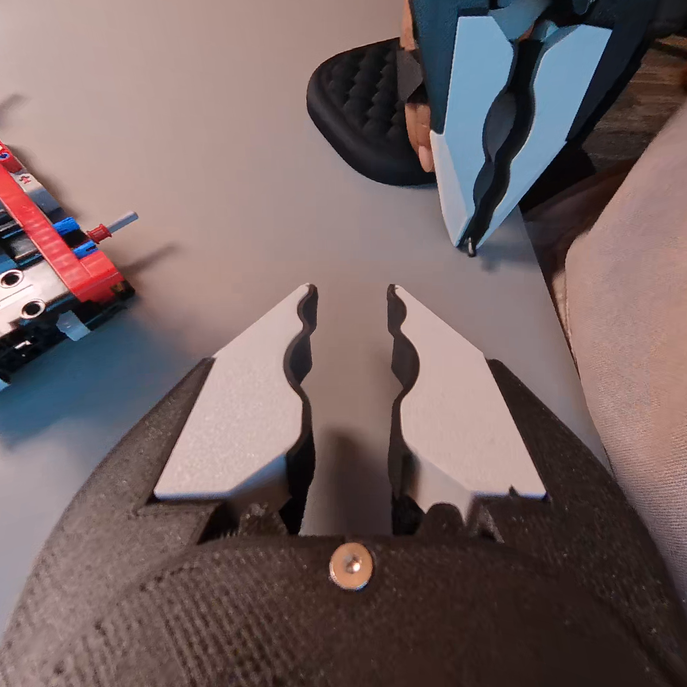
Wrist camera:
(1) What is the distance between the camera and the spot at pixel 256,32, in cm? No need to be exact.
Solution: 28
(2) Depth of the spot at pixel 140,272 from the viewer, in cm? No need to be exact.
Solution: 19
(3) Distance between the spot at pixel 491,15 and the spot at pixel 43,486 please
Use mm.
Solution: 261
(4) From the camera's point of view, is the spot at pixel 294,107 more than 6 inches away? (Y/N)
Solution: Y
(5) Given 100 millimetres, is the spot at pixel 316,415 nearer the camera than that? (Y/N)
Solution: N
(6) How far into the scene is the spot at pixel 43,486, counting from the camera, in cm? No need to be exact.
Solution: 15
